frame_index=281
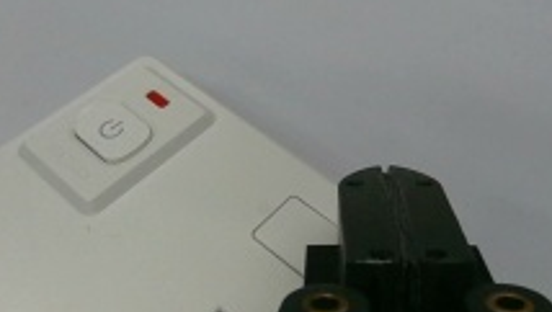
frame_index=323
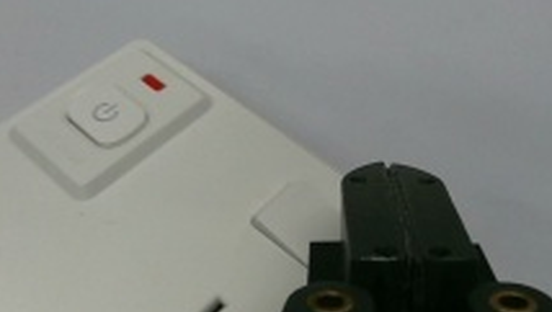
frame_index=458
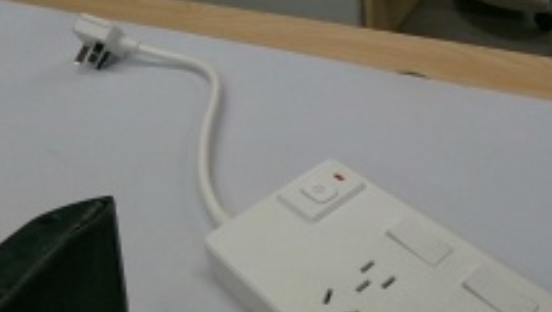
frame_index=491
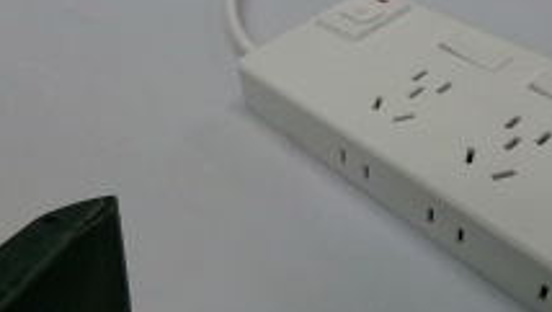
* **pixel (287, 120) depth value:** 0.237 m.
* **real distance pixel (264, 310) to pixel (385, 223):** 0.053 m.
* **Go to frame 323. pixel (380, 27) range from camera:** 0.188 m.
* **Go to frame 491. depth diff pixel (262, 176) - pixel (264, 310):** 0.046 m.
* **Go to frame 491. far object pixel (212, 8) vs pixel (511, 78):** Pixel (212, 8).
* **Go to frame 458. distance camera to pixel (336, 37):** 0.514 m.
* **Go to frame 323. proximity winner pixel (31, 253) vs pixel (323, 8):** Pixel (31, 253).
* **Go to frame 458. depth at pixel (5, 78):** 0.483 m.
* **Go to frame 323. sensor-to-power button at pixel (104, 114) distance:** 0.133 m.
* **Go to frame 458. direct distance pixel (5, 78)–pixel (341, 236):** 0.348 m.
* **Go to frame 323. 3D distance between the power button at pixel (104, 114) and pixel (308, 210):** 0.053 m.
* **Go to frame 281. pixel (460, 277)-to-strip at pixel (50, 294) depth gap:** 0.041 m.
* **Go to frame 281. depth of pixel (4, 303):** 0.115 m.
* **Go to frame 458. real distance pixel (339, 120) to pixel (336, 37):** 0.163 m.
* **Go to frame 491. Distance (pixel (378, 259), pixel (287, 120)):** 0.075 m.
